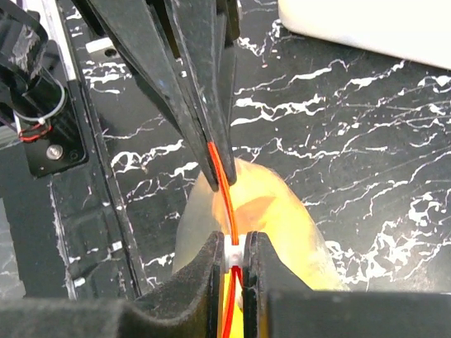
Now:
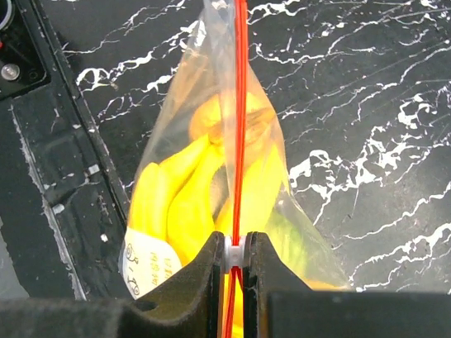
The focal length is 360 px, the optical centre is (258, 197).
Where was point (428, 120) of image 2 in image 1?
[437, 218]
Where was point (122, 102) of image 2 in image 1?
[150, 184]
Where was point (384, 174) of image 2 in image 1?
[394, 269]
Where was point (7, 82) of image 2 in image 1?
[50, 160]
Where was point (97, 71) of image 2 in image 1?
[130, 155]
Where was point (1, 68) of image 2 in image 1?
[47, 148]
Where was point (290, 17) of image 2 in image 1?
[309, 116]
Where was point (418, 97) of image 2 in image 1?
[428, 195]
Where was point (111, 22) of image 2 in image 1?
[148, 113]
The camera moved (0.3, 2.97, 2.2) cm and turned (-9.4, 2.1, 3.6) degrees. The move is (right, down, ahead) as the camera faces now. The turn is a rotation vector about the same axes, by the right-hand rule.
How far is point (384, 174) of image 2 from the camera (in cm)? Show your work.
In image 1: (394, 269)
Lens distortion: small
Without the rotation = (394, 269) rotated by (9.4, -2.1, -3.6) degrees = (379, 201)
Disparity in y = 201 − 174 = 27 px
Pixels from centre = 201 − 197 = 4 px
Depth = (focal length × move down − pixels from centre × move ahead) ÷ disparity = (360 × 2.97 − 4 × 2.2) ÷ 27 = (1069.2 − 8.8) ÷ 27 = 1060.4 ÷ 27 = 39.3 cm
